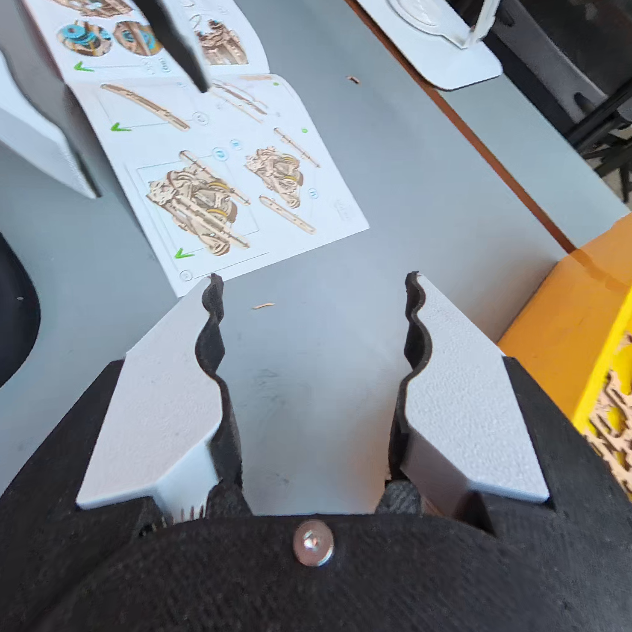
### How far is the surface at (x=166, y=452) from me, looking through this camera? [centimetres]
6.8 cm

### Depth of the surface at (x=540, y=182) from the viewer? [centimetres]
36.0 cm

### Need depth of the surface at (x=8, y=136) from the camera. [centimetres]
11.2 cm

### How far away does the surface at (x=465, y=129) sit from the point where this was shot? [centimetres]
34.6 cm

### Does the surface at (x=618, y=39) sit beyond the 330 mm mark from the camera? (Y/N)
Y

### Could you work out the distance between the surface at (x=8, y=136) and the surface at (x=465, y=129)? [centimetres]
37.1 cm

